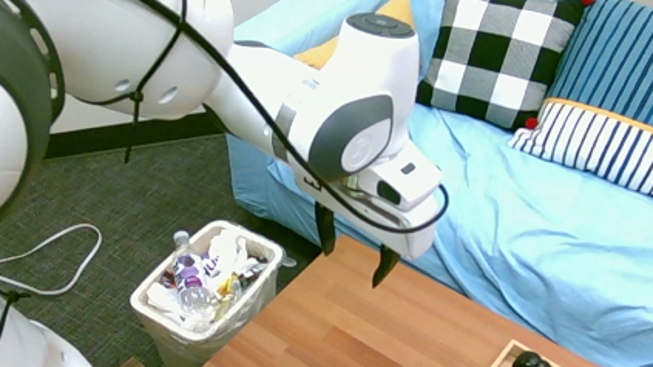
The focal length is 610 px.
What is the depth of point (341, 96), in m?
0.566
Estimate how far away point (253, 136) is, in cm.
62.6
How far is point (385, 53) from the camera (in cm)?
58.2
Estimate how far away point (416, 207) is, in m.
0.684
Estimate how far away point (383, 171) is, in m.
0.673
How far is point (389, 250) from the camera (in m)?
0.765
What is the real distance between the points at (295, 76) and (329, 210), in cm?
25.4
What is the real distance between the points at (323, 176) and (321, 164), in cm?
2.1
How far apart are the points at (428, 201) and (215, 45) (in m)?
0.381
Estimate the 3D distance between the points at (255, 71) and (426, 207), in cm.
24.4
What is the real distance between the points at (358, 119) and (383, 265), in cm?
26.9
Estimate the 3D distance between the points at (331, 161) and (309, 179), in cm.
22.2
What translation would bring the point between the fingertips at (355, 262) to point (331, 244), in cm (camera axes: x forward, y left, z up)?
0.4, 3.4, 2.6
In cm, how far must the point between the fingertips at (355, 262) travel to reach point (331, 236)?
5.1
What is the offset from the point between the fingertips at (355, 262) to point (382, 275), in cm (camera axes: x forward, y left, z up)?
-4.4, -3.0, -1.7
